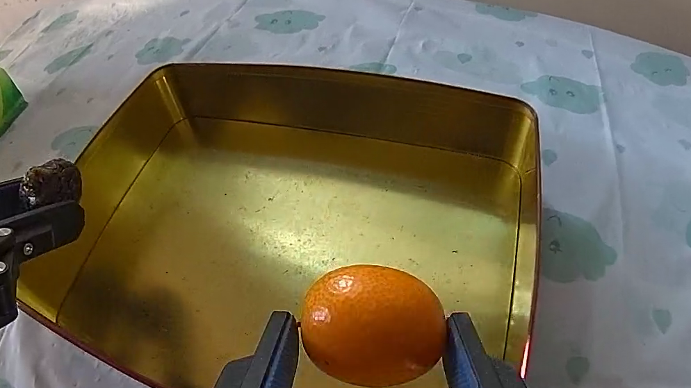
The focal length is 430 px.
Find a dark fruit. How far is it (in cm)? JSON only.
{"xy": [53, 180], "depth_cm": 15.2}
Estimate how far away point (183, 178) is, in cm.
25.0
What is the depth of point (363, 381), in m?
0.105
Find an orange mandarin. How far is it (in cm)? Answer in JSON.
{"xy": [373, 323], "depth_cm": 10.1}
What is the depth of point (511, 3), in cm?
44.9
